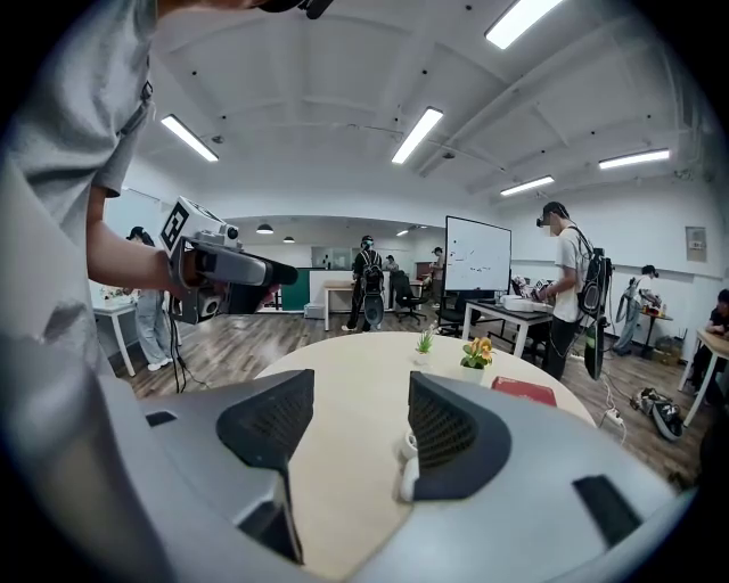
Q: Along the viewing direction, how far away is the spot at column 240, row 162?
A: 9.2 feet
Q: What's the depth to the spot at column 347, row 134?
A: 8.6 feet
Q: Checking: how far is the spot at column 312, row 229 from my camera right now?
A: 16.8 feet
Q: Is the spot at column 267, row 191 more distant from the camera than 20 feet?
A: no
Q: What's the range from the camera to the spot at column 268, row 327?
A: 9.2 feet
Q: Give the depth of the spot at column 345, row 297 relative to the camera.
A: 12.5 feet
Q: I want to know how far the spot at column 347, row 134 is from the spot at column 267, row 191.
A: 6.6 feet
